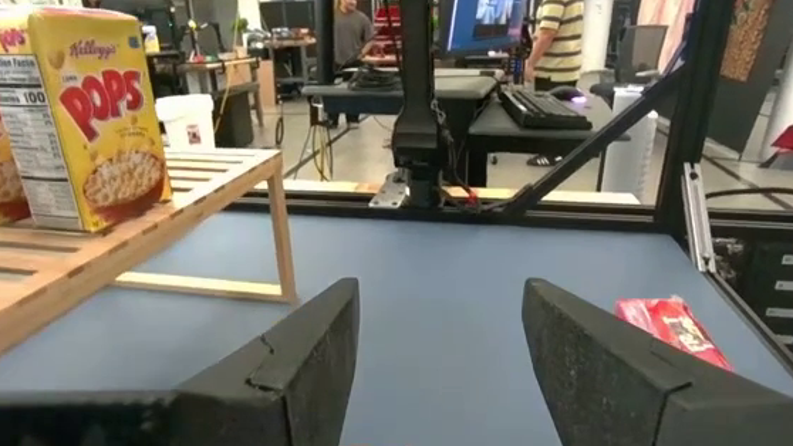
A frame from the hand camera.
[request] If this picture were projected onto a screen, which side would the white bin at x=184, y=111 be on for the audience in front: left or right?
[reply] left
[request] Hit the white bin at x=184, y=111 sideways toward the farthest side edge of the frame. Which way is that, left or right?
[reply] right
